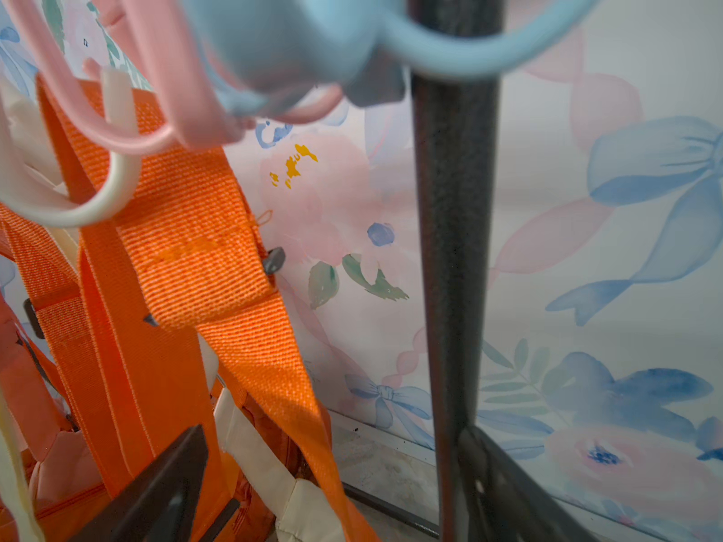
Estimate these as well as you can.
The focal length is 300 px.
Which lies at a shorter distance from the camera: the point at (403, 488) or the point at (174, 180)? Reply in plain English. Going with the point at (174, 180).
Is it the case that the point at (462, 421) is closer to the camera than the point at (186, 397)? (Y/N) Y
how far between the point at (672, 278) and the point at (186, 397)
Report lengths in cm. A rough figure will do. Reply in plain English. Roughly 34 centimetres in a straight line.
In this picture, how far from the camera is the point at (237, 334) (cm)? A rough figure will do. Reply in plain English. That's 10 centimetres.
